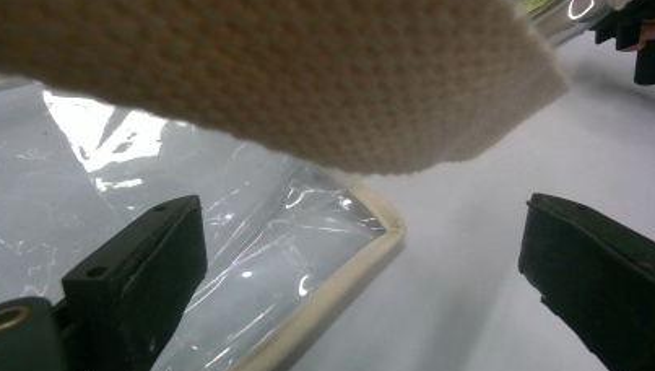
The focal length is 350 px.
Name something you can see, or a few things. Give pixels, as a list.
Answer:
- cream strap [306, 65]

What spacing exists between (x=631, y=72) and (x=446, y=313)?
1.412 ft

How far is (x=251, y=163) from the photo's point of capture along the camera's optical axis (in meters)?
0.203

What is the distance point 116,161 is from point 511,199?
9.14 inches

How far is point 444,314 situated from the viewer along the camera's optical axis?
6.24 inches

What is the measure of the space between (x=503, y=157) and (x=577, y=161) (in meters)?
0.063

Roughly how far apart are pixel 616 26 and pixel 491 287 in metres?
0.298

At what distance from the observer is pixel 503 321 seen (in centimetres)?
16.2

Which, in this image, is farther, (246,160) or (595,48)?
(595,48)

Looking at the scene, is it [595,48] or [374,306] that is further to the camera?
[595,48]

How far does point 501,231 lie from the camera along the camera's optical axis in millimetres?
201

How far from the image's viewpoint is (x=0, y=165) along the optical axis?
0.174 meters

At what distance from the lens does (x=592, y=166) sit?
10.36 inches

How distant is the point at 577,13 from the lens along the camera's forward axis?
11.9 cm

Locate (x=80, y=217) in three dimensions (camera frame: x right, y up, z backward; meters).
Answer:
(-0.114, -0.015, -0.161)

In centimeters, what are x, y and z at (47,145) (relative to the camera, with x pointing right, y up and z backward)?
(-15.1, 2.1, -18.8)

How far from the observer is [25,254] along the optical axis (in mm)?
145
